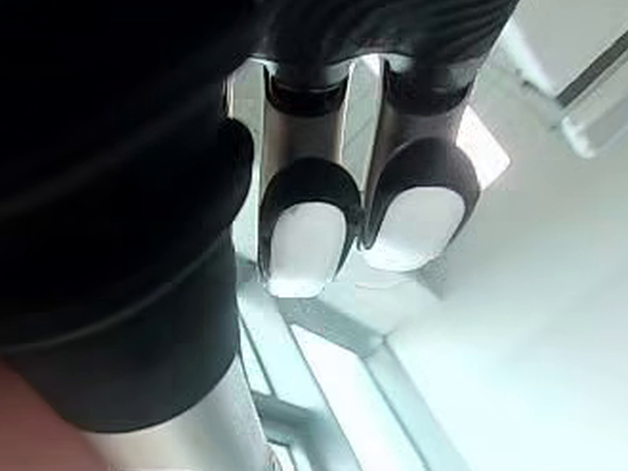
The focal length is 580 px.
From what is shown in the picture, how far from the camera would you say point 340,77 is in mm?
130

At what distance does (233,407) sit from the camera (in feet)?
0.270

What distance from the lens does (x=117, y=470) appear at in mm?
86

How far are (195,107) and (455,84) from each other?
8.1cm

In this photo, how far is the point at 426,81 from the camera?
4.75 inches

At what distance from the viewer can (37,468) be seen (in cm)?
7.6

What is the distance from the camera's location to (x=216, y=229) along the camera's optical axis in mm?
61

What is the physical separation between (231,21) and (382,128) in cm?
8.9

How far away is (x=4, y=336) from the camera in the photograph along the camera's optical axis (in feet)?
0.188

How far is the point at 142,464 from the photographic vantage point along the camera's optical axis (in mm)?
82

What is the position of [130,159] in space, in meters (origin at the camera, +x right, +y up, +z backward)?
(-0.017, 0.007, -0.053)

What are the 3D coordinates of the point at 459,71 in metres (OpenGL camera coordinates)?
(0.025, 0.029, -0.117)

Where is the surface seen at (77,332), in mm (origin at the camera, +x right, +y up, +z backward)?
(-25, -10, -59)

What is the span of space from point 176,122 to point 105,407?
3.9 cm

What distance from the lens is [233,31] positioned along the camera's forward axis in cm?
5.7
